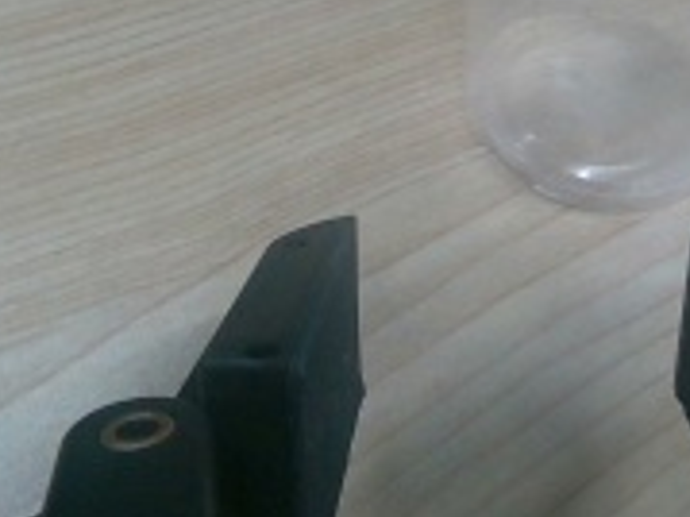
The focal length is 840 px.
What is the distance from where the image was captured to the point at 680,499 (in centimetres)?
11.3

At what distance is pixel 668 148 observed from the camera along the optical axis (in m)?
0.145

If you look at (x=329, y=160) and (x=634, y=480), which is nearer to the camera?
(x=634, y=480)

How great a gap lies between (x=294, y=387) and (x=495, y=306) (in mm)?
63

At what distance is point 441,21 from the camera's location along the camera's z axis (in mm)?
163

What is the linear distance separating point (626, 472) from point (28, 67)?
12.5 cm

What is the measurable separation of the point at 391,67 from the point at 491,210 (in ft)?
0.119

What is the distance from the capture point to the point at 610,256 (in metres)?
0.134

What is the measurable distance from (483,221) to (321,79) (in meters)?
0.042

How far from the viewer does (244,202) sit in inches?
5.61

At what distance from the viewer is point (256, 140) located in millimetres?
149

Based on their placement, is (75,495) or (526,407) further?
(526,407)

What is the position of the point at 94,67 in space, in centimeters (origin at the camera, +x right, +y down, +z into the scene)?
(-4.5, -3.5, 15.9)

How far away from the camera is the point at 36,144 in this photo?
5.92 inches

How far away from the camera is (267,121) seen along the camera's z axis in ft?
0.497

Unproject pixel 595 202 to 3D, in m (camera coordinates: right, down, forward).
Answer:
(0.043, -0.010, 0.139)

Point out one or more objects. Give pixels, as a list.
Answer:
- clear plastic cup (607, 109)

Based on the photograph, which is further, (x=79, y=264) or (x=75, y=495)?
(x=79, y=264)
